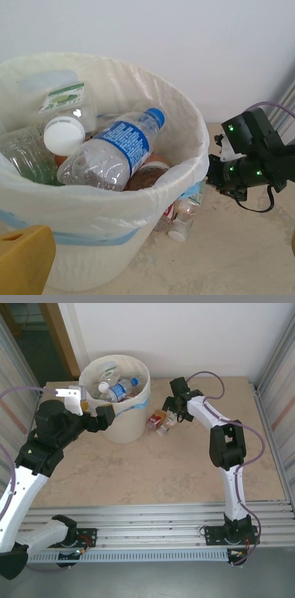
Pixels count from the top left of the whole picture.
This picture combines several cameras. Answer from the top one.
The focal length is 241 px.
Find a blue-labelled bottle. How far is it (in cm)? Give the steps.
Location: (111, 154)
Opposite edges: (98, 133), (136, 171)
Size in the image = sqrt((136 - 98)**2 + (171 - 133)**2) = 54 px
Real size ~ 5.4 cm
Distance from the camera = focal length * real size / size in the image = 241 * 5.4 / 54 = 24.1 cm
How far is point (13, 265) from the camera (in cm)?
7.3
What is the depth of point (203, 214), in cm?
58.3
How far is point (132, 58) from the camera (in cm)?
60.6
